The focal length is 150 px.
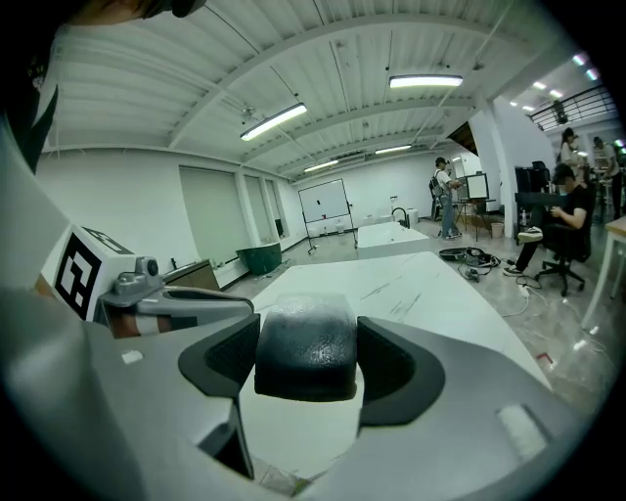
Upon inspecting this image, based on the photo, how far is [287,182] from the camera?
5278 mm

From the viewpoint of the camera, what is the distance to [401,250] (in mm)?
1437

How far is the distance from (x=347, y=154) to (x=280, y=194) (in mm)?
2800

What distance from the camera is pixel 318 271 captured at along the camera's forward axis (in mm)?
670

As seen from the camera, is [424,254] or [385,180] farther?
[385,180]

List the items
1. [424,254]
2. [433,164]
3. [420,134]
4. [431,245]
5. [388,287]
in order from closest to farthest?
[388,287] < [424,254] < [431,245] < [420,134] < [433,164]

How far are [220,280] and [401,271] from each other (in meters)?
3.131

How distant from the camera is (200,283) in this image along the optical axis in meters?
1.796

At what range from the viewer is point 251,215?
3.803 meters

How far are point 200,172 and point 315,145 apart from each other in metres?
3.080

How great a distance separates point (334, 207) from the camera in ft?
12.005

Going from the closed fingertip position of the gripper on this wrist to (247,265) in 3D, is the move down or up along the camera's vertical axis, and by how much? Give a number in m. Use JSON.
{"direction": "down", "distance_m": 0.382}

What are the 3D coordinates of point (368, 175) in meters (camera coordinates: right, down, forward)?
(2.081, -2.613, 4.951)

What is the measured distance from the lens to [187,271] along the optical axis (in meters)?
1.642

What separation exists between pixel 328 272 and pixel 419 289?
0.362 m

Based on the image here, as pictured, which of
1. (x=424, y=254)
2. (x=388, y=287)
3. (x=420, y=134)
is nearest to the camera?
(x=388, y=287)

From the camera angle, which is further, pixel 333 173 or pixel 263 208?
pixel 333 173

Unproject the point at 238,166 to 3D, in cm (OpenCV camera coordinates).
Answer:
(-197.6, -214.1, 345.3)

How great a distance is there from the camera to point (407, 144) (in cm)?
377.5

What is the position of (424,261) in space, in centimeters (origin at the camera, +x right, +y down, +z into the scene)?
(44.0, 6.0, 49.7)

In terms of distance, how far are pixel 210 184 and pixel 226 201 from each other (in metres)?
0.549

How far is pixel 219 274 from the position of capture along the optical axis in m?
2.663

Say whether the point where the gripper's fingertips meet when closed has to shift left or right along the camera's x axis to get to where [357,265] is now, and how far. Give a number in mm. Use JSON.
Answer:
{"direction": "right", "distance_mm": 209}

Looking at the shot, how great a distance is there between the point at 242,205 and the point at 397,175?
5.318 m

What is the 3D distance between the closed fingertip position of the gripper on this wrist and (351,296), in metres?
0.363

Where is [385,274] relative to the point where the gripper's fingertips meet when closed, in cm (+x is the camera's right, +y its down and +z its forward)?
(27.7, 4.9, 39.4)
